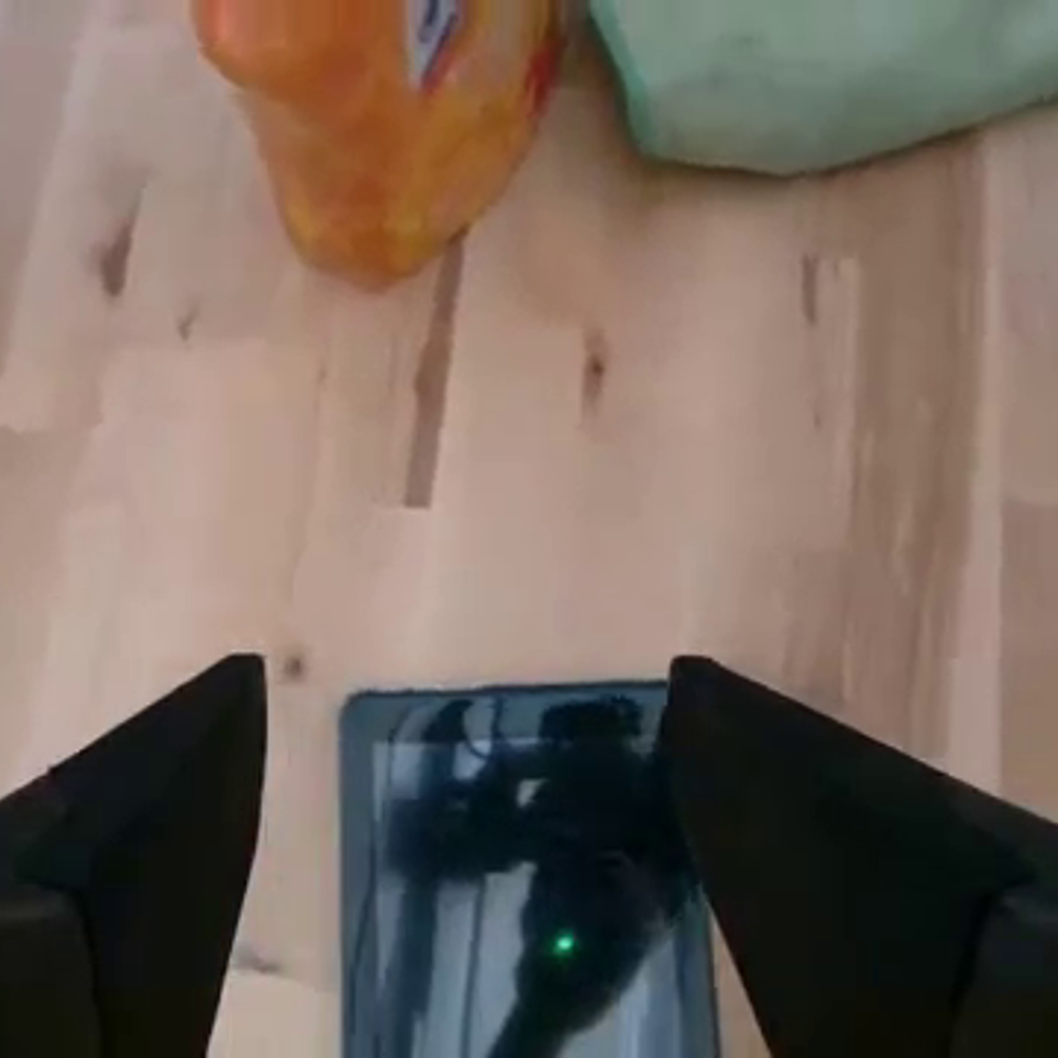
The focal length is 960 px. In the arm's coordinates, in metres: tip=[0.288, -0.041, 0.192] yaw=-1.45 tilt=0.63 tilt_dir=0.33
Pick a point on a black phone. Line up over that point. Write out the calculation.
Black phone: at (530, 853)
Where the gripper would land: (523, 765)
Gap right in the image: about 0.002 m
Gap up in the image: about -0.028 m
Image right, in the arm's axes = (cos(yaw), sin(yaw)) = (cos(-1.45), sin(-1.45)) = (0.121, -0.993)
Image up, in the arm's axes = (-sin(yaw), cos(yaw)) = (0.993, 0.121)
Move = gap right * image right + gap up * image up = 0.002 * (0.121, -0.993) + (-0.028) * (0.993, 0.121) = (-0.028, -0.005) m
Target = tip + move = (0.288, -0.041) + (-0.028, -0.005) = (0.260, -0.046) m
Length of the move = sqrt((-0.028)^2 + (-0.005)^2) = 0.028 m
Lined up before moving (within 0.02 m)? 0.028 >= 0.02, so no
